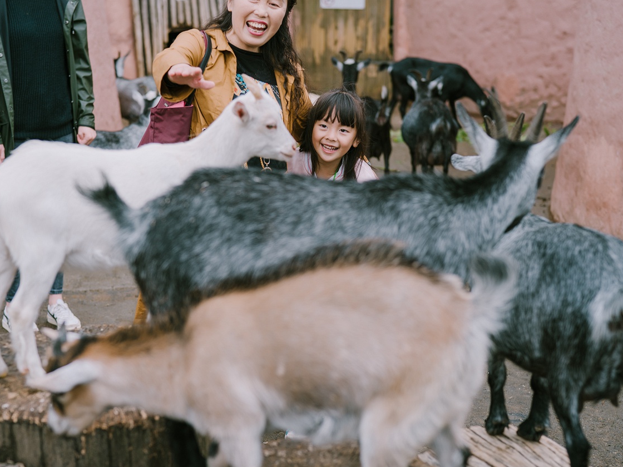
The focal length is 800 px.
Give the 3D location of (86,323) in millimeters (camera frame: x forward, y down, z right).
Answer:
(5770, 665, -1653)

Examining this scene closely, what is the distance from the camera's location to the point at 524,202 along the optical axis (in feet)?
7.97

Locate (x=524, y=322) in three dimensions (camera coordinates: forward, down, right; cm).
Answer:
(290, 32, 76)

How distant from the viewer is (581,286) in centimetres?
281

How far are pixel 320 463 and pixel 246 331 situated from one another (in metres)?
0.95

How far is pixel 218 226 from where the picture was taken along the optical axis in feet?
7.13

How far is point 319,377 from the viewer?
1.92 m

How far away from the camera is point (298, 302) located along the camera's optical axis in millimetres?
1933

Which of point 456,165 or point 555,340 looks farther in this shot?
point 456,165

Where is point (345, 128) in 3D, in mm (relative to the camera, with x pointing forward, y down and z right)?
(3529, -463, 147)

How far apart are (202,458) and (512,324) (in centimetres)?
124

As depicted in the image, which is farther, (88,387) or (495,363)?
(495,363)

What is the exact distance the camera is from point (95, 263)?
2574mm

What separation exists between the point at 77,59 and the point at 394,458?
3661 millimetres

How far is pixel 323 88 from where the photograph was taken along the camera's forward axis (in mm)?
12165

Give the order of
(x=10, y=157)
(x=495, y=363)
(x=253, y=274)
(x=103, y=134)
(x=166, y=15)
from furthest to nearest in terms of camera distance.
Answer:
(x=166, y=15) → (x=103, y=134) → (x=495, y=363) → (x=10, y=157) → (x=253, y=274)

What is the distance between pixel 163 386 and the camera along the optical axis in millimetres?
2043

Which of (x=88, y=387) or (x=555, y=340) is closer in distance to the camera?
(x=88, y=387)

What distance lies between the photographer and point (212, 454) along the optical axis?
2.15 m

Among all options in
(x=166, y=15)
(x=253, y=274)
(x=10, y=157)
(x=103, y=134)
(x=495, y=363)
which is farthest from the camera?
(x=166, y=15)

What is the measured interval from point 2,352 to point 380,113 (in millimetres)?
6148

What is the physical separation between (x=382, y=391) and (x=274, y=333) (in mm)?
291

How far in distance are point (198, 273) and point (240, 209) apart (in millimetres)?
216
